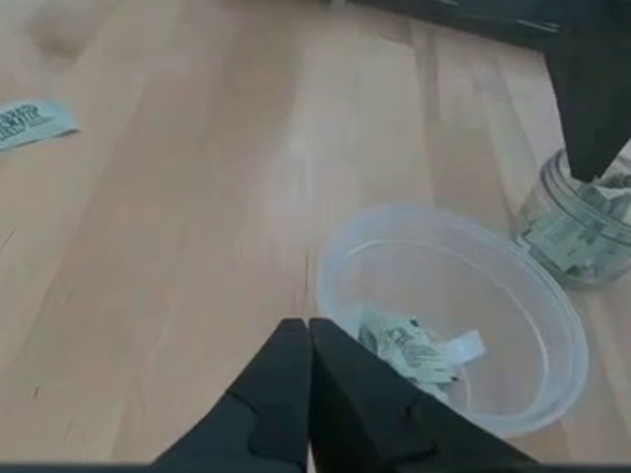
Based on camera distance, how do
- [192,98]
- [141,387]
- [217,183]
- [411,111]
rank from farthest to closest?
[411,111] > [192,98] > [217,183] > [141,387]

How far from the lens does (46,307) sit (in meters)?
0.24

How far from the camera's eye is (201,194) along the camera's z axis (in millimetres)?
313

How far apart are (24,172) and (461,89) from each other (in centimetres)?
33.6

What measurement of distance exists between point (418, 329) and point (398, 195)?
0.339 feet

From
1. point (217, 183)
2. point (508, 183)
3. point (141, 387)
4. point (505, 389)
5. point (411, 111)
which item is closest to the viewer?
point (141, 387)

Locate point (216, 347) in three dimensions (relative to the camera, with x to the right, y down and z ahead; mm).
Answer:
(-43, 48, 248)

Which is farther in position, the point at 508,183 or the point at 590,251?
the point at 508,183

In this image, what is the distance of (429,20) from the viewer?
1.827 feet

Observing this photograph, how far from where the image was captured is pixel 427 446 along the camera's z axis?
0.207 ft

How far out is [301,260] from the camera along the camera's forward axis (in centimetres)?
29.9

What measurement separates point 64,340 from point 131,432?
0.161 feet

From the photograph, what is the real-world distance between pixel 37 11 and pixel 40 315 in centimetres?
26.5

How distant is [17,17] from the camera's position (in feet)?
1.27

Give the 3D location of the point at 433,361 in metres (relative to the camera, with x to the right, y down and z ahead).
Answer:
(0.052, 0.056, 0.268)

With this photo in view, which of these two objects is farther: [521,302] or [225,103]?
[225,103]

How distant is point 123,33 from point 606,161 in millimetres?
316

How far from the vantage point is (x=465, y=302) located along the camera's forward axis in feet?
0.93

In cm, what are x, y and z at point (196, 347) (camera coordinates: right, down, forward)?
(-5.1, 4.8, 24.5)

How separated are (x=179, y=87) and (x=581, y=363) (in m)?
0.28

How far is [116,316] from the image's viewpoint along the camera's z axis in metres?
0.24

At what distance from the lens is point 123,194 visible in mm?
296

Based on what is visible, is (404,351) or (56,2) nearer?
(404,351)
